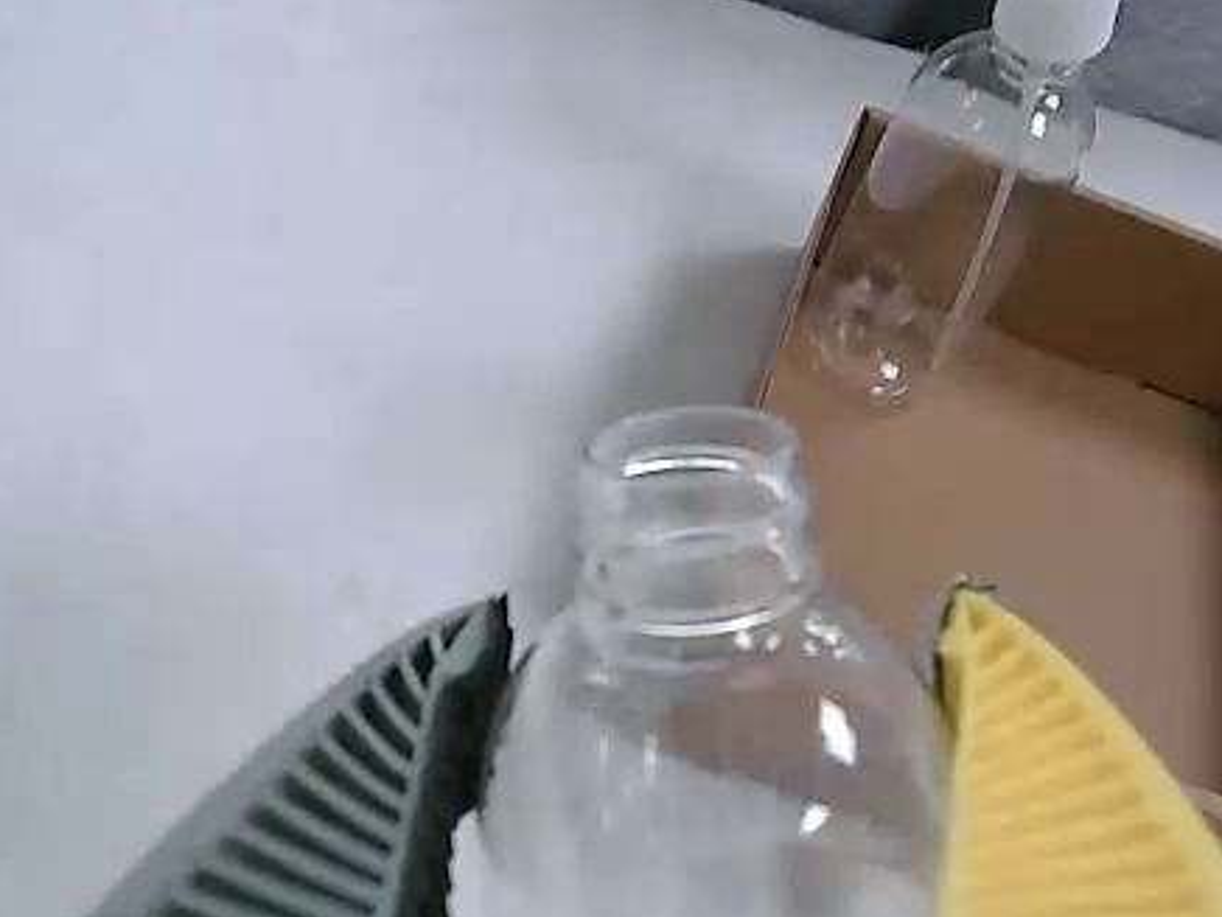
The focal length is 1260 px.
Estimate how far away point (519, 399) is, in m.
0.307
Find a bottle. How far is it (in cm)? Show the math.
Pixel: (993, 127)
Edges: (922, 65), (1086, 151)
Size in pixels = sqrt((1086 - 922)**2 + (151 - 65)**2) = 185 px
Physical size ~ 3.9 cm
Distance = focal length * physical size / size in pixels = 1260 * 3.9 / 185 = 26.6 cm
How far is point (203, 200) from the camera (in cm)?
32.4
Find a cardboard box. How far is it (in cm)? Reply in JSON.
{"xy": [1186, 450], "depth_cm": 34.1}
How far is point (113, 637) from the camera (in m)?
0.251
